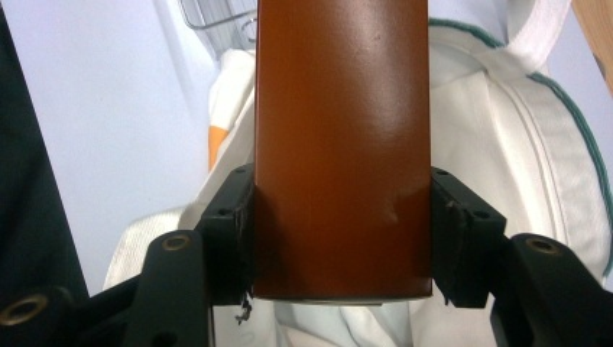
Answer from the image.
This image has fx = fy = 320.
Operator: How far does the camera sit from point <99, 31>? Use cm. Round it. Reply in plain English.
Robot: Roughly 29 cm.
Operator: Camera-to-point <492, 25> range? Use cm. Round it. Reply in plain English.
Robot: Maybe 30 cm.
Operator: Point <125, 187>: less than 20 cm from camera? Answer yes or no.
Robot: No
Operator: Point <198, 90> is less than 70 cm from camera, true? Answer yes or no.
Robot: Yes
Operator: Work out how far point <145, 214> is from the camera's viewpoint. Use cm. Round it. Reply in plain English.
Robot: Roughly 28 cm from the viewpoint.
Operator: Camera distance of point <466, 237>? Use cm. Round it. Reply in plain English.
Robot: Depth: 7 cm.
